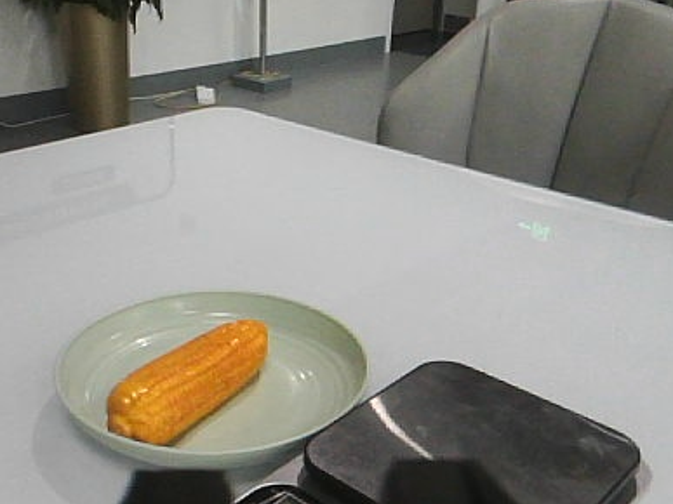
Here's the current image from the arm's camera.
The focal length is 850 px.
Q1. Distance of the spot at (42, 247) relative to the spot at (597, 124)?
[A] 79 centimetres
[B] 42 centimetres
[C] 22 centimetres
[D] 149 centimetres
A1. A

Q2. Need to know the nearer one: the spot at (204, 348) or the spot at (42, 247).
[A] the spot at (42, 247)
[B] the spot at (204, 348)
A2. B

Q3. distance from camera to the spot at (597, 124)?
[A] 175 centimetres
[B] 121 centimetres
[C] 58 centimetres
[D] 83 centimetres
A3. B

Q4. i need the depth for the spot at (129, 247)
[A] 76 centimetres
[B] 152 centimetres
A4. A

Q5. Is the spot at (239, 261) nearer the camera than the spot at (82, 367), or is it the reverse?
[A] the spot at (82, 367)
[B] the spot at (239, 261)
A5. A

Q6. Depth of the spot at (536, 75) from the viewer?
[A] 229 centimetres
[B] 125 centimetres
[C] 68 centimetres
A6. B

